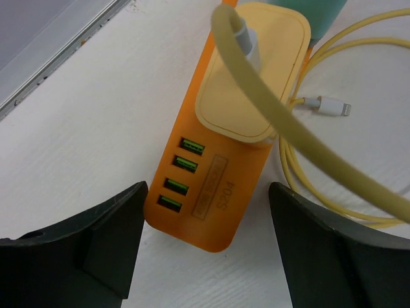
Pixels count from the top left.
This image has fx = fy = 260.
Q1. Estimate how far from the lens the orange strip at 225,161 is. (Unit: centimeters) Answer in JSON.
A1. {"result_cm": 12.4}

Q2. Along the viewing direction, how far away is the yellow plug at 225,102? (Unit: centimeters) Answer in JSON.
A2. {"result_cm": 8.5}

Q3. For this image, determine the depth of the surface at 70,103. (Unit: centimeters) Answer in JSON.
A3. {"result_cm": 16.6}

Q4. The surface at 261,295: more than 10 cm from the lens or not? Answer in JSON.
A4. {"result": true}

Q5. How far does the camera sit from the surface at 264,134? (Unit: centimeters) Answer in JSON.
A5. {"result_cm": 8.2}

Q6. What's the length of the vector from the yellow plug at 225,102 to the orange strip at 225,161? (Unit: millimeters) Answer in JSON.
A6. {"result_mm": 45}

